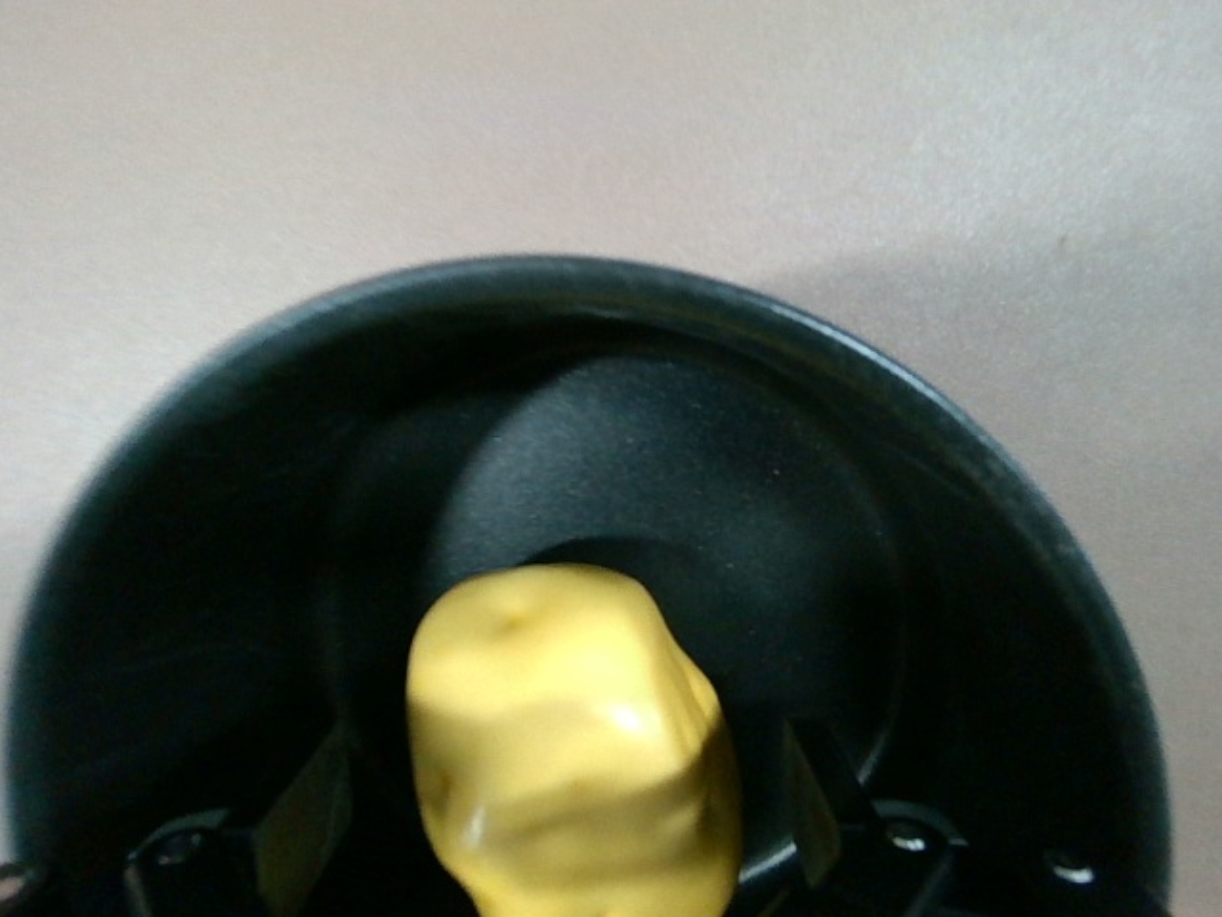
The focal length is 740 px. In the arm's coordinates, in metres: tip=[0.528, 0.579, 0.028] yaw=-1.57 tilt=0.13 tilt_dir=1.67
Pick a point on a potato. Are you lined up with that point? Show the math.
Potato: pixel (575, 755)
Going straight down, the gripper lands at: (566, 730)
Error right in the image ≈ 0.006 m
Error up in the image ≈ 0.007 m (as if seen from straight overhead; perspective puts the point's pixel below the landing spot)
Image right, in the arm's axes = (cos(yaw), sin(yaw)) = (cos(-1.57), sin(-1.57)) = (0.001, -1.000)
Image up, in the arm's axes = (-sin(yaw), cos(yaw)) = (1.000, 0.001)
Move = error right × image right + error up × image up = 0.006 × (0.001, -1.000) + 0.007 × (1.000, 0.001) = (0.007, -0.006) m
New position = tip + move = (0.528, 0.579) + (0.007, -0.006) = (0.535, 0.573) m
Distance to move = √(0.007² + (-0.006)²) = 0.009 m
Lined up (within 0.02 m)? 0.009 < 0.02, so yes
